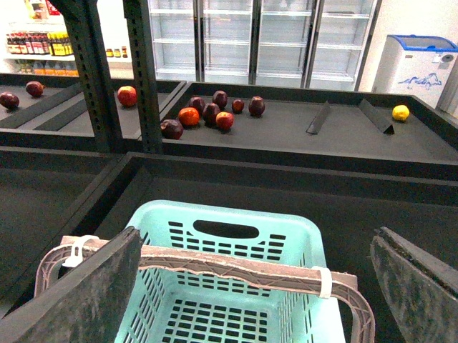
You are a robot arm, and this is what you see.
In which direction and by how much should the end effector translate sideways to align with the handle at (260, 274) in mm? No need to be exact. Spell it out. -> right by sixteen millimetres
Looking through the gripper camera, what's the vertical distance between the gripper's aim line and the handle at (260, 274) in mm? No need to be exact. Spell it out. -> down by one hundred nine millimetres
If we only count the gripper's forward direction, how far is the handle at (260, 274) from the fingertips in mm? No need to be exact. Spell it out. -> seventy-six millimetres
